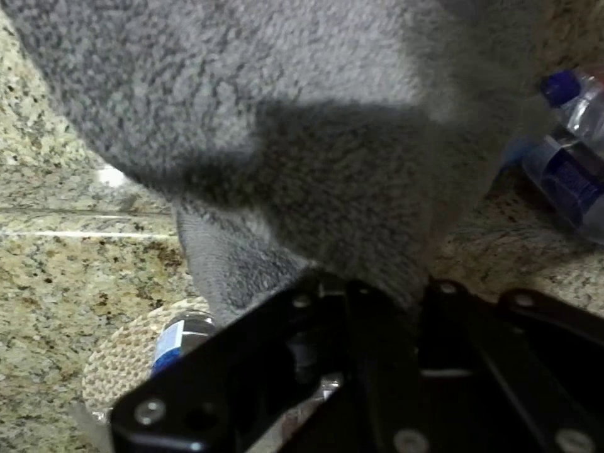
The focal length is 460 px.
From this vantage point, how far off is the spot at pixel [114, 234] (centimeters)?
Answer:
39.6 centimeters
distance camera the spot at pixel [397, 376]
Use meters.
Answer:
0.086 meters
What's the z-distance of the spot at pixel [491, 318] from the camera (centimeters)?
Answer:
10.8 centimeters
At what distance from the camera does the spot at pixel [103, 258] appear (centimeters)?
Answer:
40.8 centimeters
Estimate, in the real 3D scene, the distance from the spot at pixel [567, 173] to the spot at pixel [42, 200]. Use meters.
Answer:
0.500 meters
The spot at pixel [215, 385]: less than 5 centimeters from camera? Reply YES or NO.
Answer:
NO
